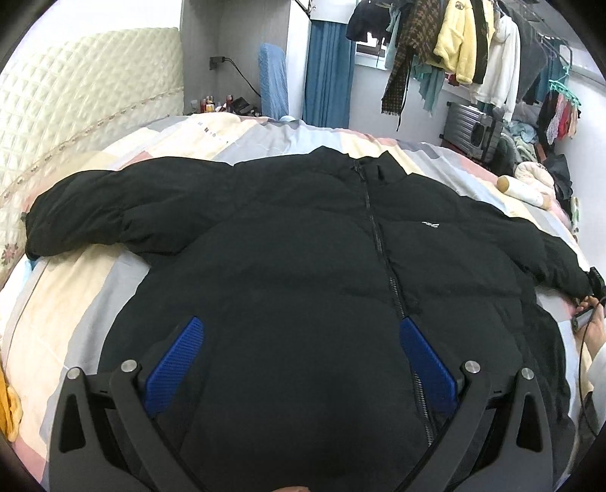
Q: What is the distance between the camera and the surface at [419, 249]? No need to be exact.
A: 28 centimetres
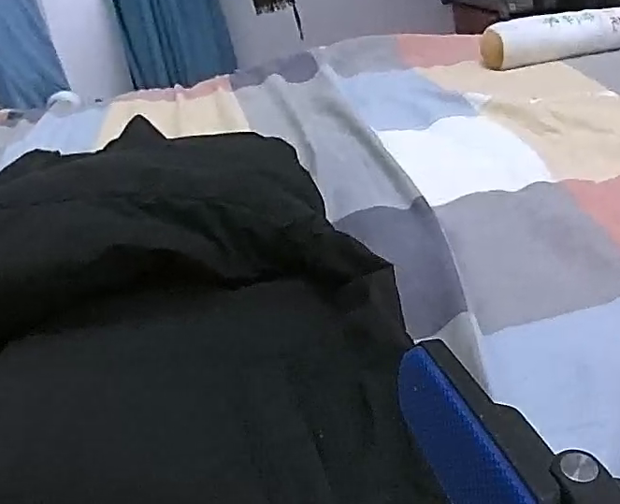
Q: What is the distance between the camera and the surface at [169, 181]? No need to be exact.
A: 38 centimetres
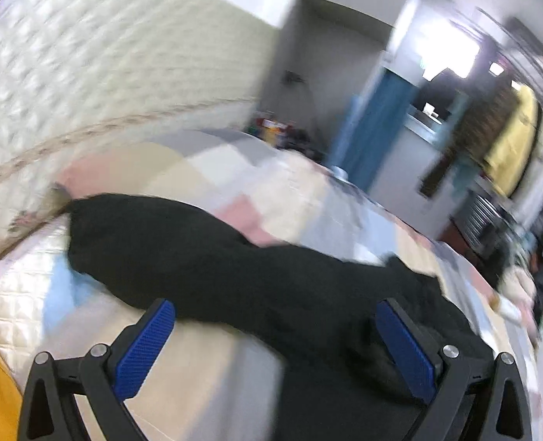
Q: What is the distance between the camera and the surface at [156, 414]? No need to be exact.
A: 18 centimetres
